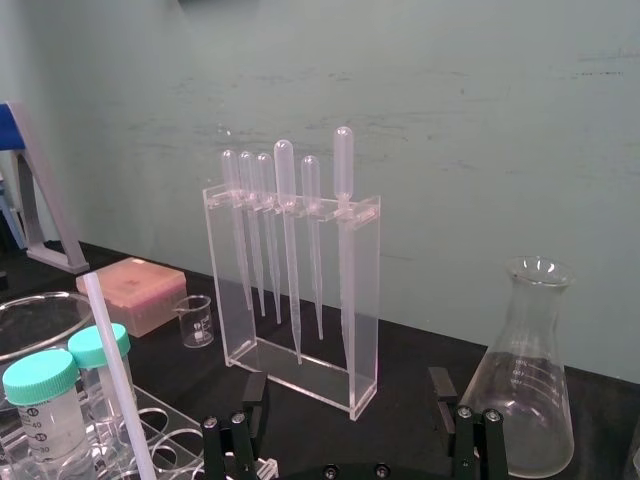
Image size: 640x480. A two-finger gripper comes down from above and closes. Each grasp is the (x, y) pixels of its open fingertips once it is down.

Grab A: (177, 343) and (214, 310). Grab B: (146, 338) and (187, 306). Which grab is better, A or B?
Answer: A

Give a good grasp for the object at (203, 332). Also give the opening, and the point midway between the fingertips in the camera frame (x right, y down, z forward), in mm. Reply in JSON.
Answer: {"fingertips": [[170, 332], [223, 319]], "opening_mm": 61, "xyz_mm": [-148, 92, 458]}

